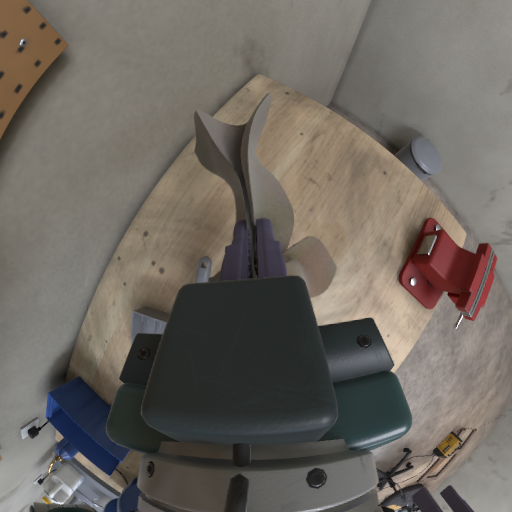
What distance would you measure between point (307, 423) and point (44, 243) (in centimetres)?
36.3

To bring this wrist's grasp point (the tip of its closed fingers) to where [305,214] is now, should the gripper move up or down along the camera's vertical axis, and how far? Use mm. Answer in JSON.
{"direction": "up", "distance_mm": 54}

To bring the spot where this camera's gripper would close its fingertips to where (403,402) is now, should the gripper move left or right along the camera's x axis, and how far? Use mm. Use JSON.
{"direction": "right", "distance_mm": 38}

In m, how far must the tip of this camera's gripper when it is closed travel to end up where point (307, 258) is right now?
0.057

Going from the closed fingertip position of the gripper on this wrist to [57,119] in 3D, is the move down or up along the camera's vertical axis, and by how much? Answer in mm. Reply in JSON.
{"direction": "up", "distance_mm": 126}

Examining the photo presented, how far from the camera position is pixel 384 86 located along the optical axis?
33.72 inches

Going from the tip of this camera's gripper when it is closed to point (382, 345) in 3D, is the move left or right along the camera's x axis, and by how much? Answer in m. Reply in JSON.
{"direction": "right", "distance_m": 0.038}

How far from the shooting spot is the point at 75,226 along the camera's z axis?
0.257m

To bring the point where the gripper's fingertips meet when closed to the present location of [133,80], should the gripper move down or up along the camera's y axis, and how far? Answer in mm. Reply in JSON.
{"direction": "up", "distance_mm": 204}

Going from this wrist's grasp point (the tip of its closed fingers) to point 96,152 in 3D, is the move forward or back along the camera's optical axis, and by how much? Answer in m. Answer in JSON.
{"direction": "forward", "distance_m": 0.049}

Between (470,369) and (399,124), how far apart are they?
7.601 ft

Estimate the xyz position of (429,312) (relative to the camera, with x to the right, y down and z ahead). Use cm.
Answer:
(38.5, 12.5, 36.7)

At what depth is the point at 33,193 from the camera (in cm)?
15.5

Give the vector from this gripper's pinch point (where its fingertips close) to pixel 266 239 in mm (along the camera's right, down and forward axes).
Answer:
(8, 11, -35)

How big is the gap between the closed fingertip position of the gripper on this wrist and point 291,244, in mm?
223

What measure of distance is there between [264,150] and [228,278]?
1.162ft

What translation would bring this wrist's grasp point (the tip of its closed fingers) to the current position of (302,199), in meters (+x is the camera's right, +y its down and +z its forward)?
(0.086, -0.082, 0.214)

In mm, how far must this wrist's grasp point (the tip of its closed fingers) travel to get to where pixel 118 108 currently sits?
248

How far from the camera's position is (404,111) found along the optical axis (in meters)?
0.918

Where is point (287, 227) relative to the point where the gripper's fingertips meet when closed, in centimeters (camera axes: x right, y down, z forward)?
(2.7, -0.2, 0.7)
